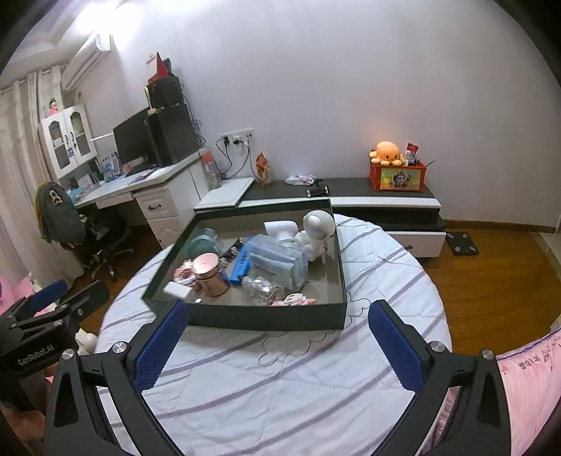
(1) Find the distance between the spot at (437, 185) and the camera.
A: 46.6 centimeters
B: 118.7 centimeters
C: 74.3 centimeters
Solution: B: 118.7 centimeters
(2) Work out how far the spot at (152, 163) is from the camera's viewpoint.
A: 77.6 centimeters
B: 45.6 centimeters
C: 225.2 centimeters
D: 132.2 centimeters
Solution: D: 132.2 centimeters
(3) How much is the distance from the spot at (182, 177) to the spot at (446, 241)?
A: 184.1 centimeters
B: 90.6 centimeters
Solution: A: 184.1 centimeters
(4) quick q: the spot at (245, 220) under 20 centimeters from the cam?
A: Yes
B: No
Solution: B: No
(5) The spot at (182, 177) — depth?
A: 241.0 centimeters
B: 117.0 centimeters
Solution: B: 117.0 centimeters
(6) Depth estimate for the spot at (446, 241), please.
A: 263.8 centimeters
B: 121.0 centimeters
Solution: B: 121.0 centimeters
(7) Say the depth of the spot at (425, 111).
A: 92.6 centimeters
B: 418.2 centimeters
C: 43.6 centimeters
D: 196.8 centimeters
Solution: A: 92.6 centimeters
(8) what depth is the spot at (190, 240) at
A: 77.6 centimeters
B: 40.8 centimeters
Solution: B: 40.8 centimeters
